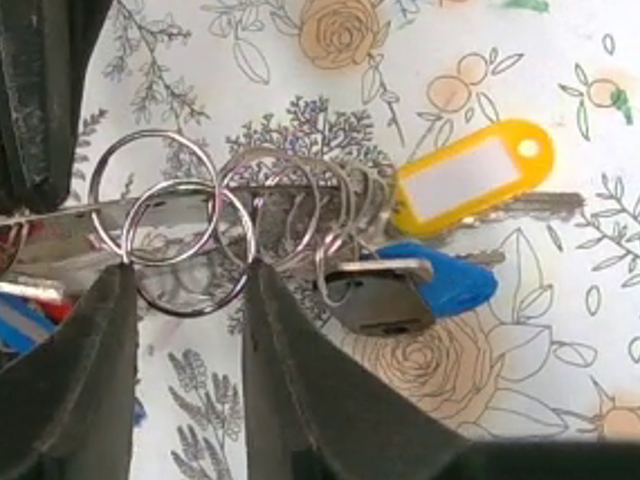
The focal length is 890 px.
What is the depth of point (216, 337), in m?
0.268
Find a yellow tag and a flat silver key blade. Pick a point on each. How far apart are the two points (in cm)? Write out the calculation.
Yellow tag: pixel (468, 176), depth ≈ 24.7 cm
Flat silver key blade: pixel (88, 223), depth ≈ 14.9 cm
Offset across the image ≈ 9.4 cm
Depth offset = 24.7 - 14.9 = 9.8 cm
Distance = √(offset across the image² + depth offset²) = √(9.4² + 9.8²) = 13.6 cm
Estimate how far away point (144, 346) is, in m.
0.278
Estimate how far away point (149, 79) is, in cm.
30.8
